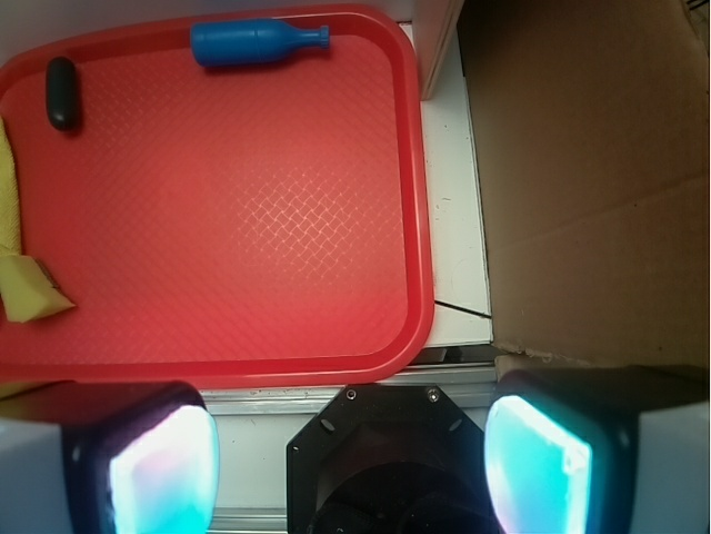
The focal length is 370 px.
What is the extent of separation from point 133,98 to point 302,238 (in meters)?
0.194

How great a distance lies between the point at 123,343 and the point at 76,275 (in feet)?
0.239

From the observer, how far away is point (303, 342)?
0.980 feet

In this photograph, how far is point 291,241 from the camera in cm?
30.3

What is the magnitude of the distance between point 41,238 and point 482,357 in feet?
1.283

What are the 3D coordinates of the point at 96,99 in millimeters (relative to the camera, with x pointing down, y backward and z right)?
(-153, -308, -215)

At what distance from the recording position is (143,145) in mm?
306

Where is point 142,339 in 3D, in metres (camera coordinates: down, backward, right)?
(0.055, -0.292, -0.158)

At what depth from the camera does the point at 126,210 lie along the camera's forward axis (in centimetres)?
30.2

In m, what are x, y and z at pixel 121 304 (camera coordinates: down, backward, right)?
(0.026, -0.294, -0.177)

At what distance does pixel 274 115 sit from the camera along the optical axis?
0.305 metres

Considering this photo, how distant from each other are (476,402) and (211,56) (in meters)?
0.358

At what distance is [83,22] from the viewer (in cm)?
28.4

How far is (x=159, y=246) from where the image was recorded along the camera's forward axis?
11.76 inches

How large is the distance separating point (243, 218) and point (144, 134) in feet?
0.380

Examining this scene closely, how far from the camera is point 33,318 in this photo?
28.9 centimetres

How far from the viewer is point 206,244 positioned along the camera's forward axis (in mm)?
299

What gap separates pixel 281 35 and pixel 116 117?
0.525 ft
